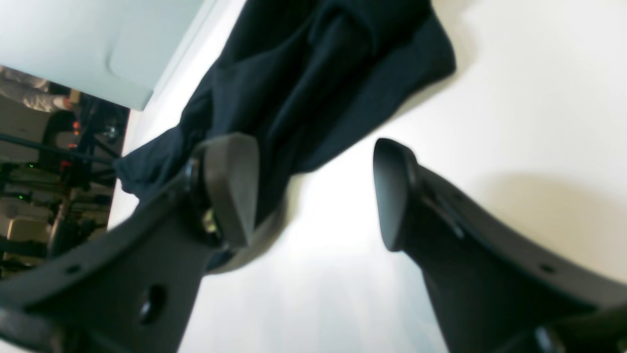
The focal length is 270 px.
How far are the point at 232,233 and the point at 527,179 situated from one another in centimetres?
11.7

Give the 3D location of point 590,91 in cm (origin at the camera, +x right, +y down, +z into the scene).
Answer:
(10.5, -3.3, 10.1)

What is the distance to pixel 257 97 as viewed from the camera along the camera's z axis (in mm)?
224

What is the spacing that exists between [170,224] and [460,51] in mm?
157

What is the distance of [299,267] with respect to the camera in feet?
0.598

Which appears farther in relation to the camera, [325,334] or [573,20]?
[325,334]

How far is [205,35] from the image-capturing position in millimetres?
480

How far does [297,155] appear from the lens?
20.9cm

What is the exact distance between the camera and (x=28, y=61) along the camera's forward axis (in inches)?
21.98

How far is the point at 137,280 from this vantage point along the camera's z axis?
0.203 feet

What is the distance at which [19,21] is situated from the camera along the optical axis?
492 mm

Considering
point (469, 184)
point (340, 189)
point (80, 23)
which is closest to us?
point (469, 184)

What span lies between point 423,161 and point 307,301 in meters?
0.111

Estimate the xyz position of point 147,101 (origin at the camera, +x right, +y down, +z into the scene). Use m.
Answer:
(-0.436, -0.197, 0.697)

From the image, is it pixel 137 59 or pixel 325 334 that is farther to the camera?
pixel 137 59

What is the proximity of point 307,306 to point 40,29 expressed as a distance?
0.732 metres

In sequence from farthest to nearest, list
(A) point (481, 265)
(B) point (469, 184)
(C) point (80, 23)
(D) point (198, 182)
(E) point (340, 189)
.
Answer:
1. (C) point (80, 23)
2. (E) point (340, 189)
3. (B) point (469, 184)
4. (D) point (198, 182)
5. (A) point (481, 265)

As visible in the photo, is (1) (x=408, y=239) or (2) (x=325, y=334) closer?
(1) (x=408, y=239)

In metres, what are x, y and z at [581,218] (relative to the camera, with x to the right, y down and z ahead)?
(0.095, 0.015, 0.094)

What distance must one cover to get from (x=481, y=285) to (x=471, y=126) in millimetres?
92

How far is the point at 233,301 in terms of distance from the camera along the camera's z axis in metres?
0.223

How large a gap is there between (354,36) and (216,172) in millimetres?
146

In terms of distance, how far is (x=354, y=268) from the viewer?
154 millimetres
